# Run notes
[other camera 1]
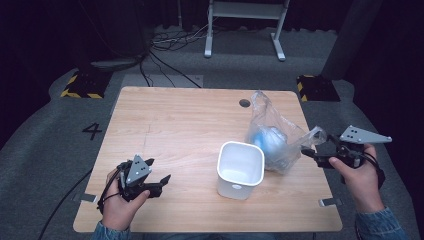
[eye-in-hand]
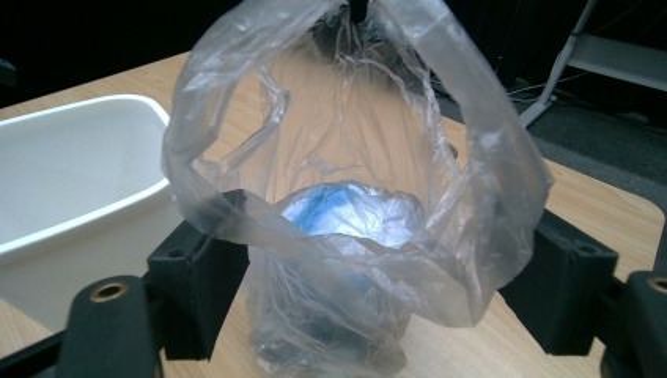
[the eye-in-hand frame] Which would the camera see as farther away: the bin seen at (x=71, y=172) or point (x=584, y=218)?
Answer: point (x=584, y=218)
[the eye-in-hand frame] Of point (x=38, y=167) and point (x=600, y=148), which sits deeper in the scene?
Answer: point (x=600, y=148)
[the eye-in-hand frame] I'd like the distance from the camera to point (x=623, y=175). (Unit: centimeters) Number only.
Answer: 145.5
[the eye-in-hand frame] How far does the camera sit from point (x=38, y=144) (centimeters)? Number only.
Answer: 24.1
